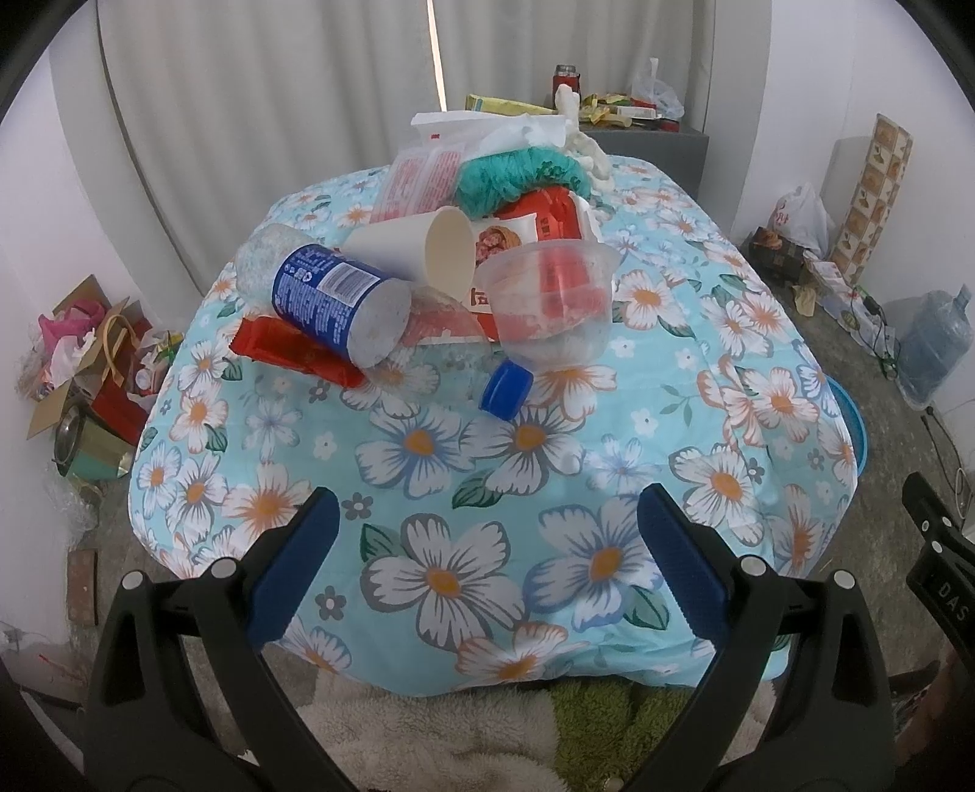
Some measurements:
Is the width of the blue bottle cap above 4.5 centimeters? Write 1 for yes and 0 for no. 0
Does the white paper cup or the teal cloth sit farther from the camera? the teal cloth
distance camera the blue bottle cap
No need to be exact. roughly 19 centimeters
